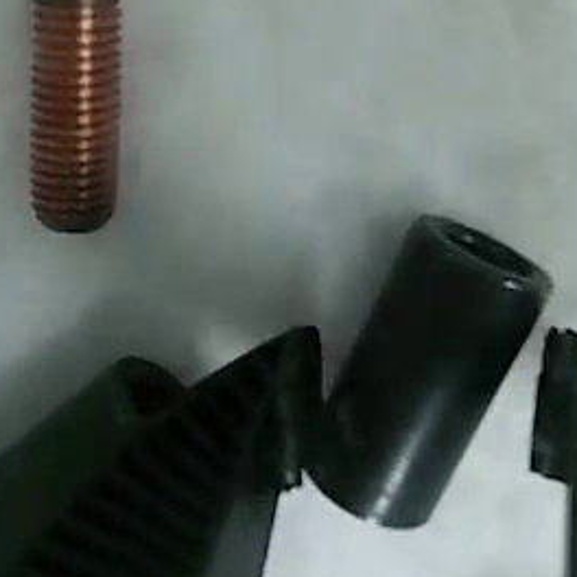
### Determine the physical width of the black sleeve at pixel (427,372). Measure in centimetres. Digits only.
1.7

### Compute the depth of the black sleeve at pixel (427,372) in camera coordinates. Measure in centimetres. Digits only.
10.8

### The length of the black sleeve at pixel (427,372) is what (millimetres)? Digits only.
36

